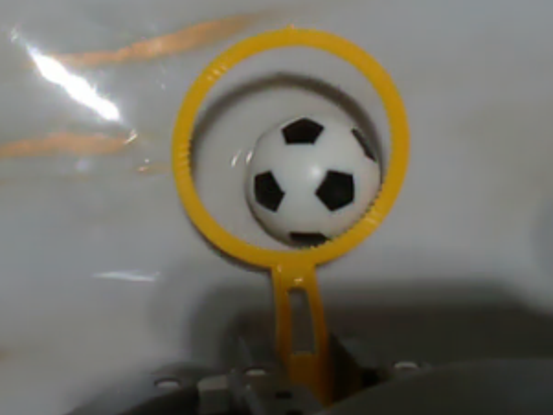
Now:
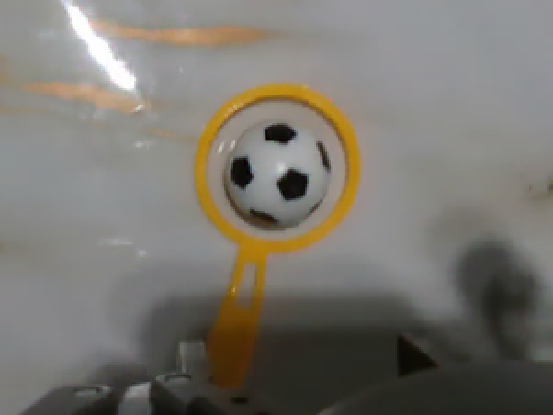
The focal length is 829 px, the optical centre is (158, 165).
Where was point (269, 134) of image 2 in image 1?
[290, 136]
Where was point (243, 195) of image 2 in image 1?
[277, 217]
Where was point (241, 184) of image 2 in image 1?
[272, 205]
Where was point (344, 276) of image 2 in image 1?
[423, 280]
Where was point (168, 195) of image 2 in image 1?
[186, 239]
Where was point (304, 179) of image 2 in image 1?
[348, 178]
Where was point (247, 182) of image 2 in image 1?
[278, 201]
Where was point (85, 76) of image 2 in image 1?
[51, 123]
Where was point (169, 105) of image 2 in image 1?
[160, 131]
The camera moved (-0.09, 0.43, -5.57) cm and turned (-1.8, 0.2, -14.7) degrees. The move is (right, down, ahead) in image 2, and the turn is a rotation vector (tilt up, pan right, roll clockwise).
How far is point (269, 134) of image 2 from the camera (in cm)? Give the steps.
Same point in image 1: (290, 136)
Lens distortion: small
With the camera's turn undone = (290, 136) rotated by (1.8, -0.2, 14.7) degrees = (294, 144)
Parallax in x = 294 − 269 = 25 px
Pixels from centre = 294 − 158 = 136 px
Depth = (focal length × move right − pixels from centre × move ahead) ÷ parallax = (829 × (-0.09) − 136 × (-5.57)) ÷ 25 = (-74.61 − (-757.52)) ÷ 25 = 682.91 ÷ 25 = 27.3 cm
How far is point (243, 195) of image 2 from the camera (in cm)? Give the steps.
Same point in image 1: (277, 217)
Lens distortion: small
With the camera's turn undone = (277, 217) rotated by (1.8, -0.2, 14.7) degrees = (260, 219)
Parallax in y = 219 − 195 = 24 px
Pixels from centre = 219 − 165 = 54 px
Depth = (focal length × move down − pixels from centre × move ahead) ÷ parallax = (829 × 0.43 − 54 × (-5.57)) ÷ 24 = (356.47 − (-300.78)) ÷ 24 = 657.25 ÷ 24 = 27.4 cm
